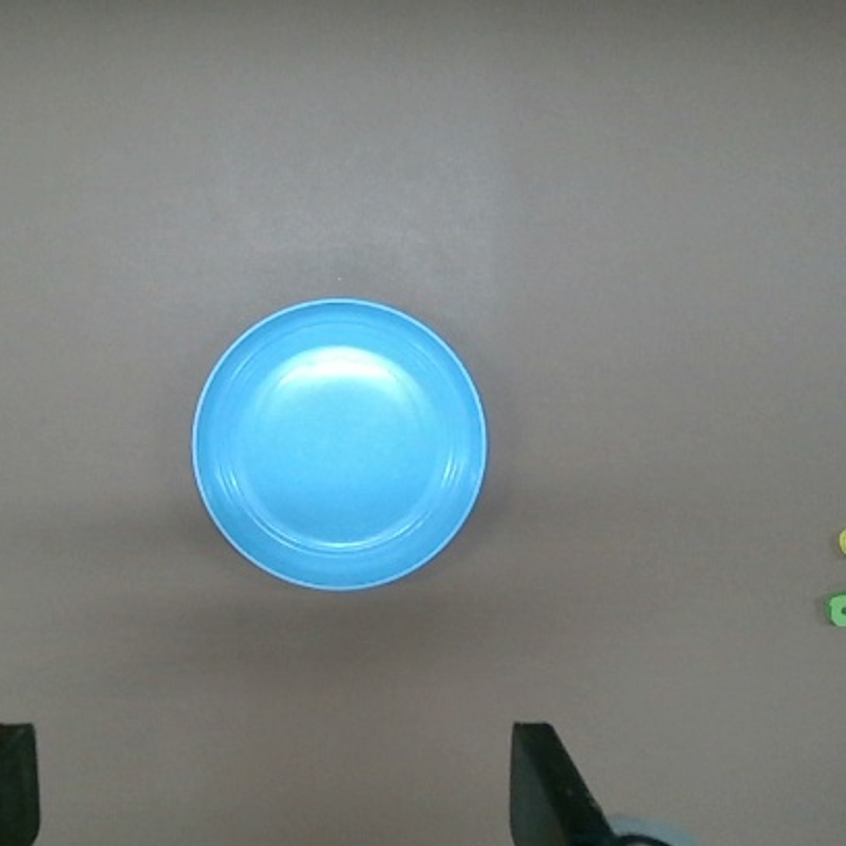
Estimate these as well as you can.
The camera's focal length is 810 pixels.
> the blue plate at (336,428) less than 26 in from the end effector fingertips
yes
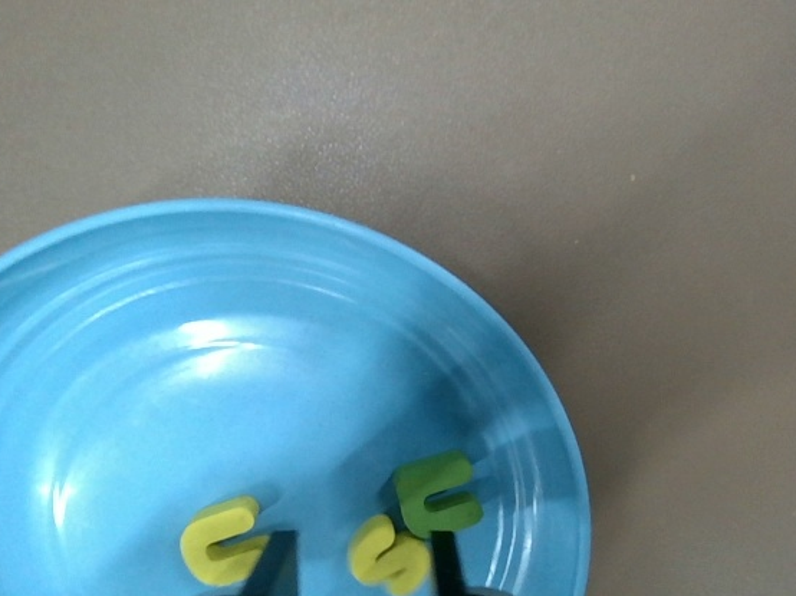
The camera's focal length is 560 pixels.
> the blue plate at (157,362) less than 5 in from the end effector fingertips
yes
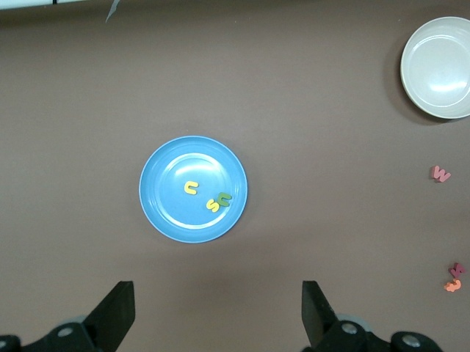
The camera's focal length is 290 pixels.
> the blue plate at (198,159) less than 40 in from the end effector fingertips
yes
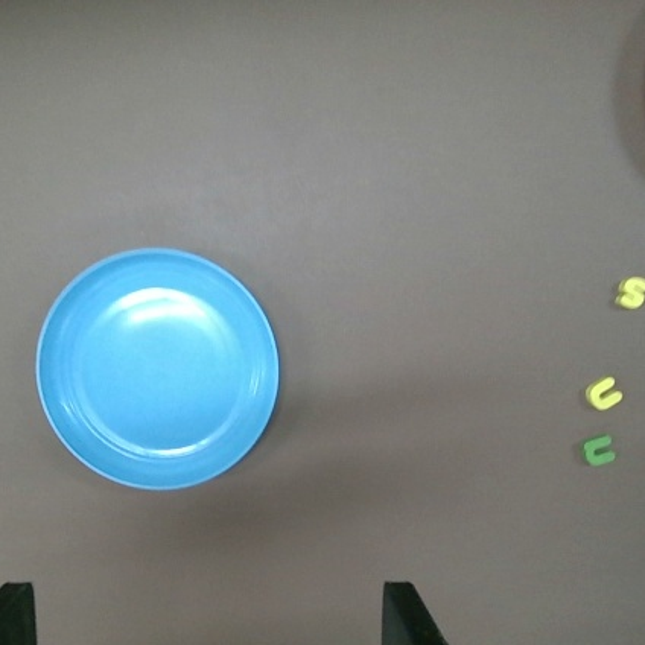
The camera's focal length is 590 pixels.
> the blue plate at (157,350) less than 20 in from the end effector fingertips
yes
